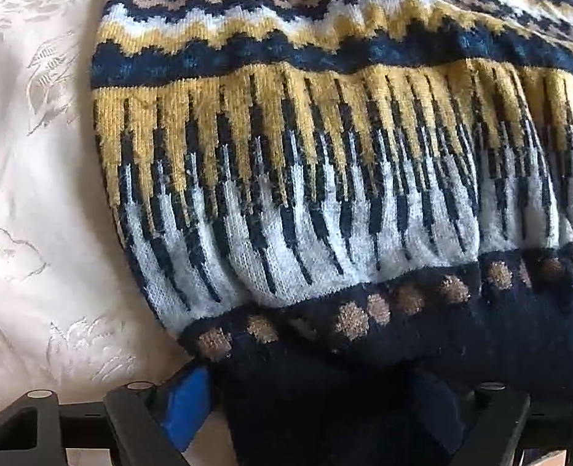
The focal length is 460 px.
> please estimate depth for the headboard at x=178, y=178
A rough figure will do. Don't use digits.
Can't see any headboard.
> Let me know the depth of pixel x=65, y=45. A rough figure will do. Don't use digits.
One hundred eighty-seven millimetres.
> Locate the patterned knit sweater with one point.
x=385, y=142
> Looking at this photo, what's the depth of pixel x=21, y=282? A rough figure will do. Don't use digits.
One hundred forty-six millimetres.
